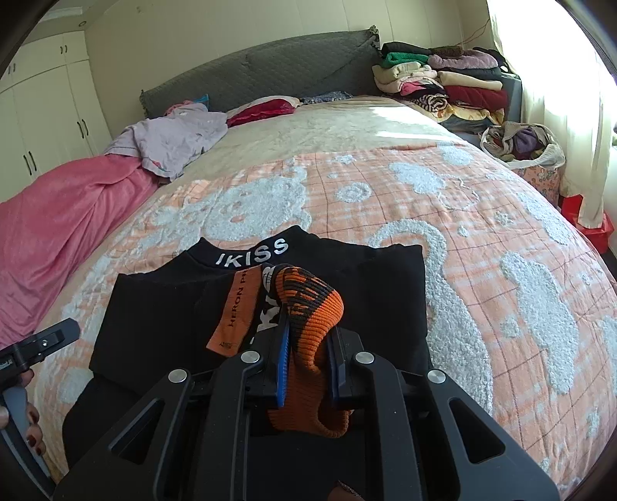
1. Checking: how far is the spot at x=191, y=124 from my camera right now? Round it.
108 centimetres
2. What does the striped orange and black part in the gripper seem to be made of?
Ribbed knit fabric
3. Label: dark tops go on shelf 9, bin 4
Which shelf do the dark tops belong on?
Shelf 9
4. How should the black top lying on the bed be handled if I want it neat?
Lay it flat and smooth out the wrinkles before folding it.
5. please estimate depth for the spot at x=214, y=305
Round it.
21 centimetres
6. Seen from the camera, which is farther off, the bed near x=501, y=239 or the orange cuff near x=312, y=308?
The bed
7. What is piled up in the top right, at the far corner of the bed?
A stack of folded clothes
